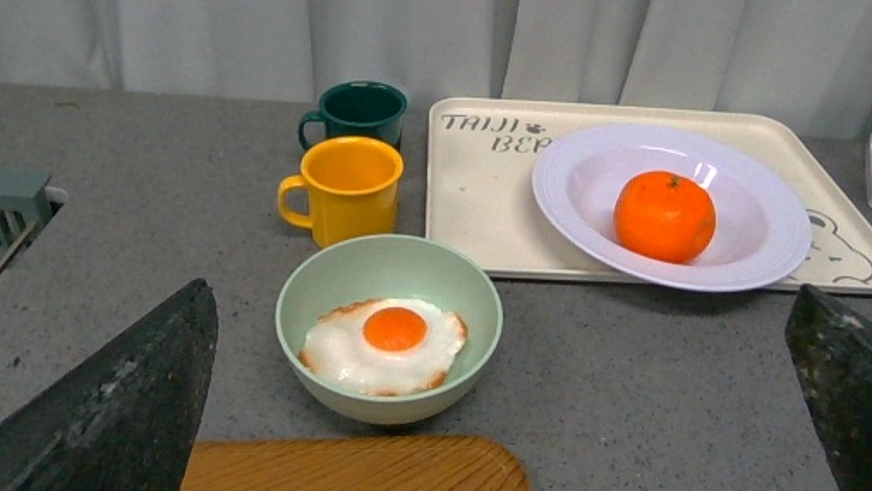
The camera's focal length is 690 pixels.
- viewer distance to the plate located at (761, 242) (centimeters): 54.9
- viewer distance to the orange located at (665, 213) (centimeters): 51.0
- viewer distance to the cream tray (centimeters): 67.9
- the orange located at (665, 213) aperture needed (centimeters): 7.4
